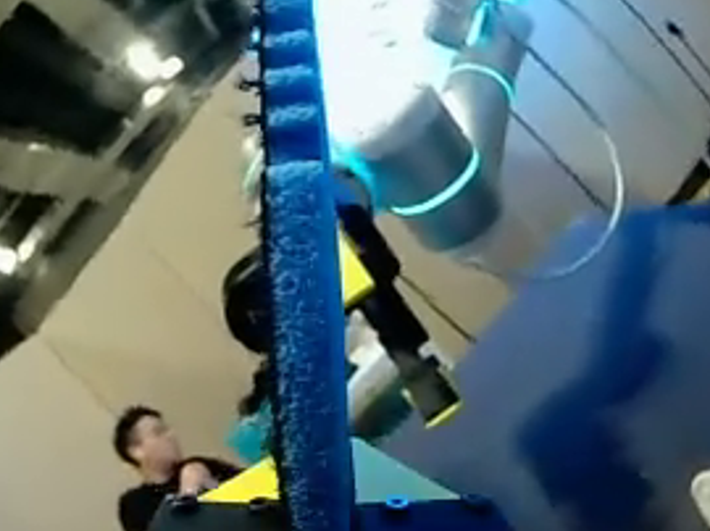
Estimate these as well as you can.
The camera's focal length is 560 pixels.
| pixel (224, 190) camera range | 2.40 metres. |
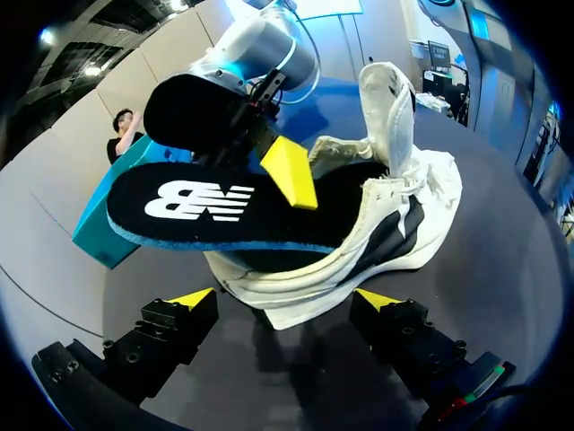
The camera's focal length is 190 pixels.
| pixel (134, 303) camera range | 0.24 metres. |
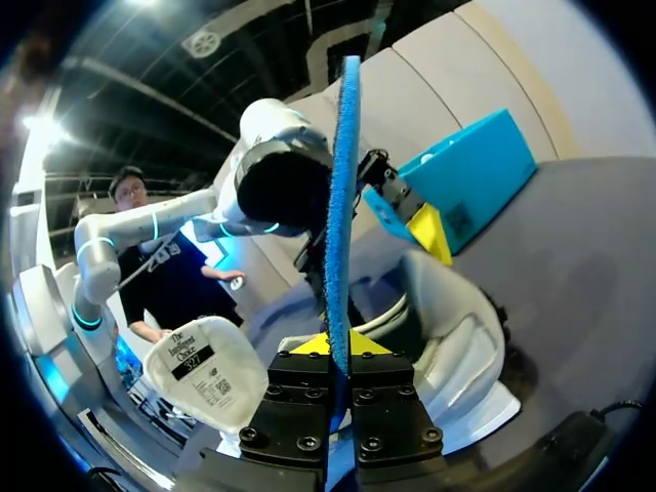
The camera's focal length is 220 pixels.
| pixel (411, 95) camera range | 1.45 metres. |
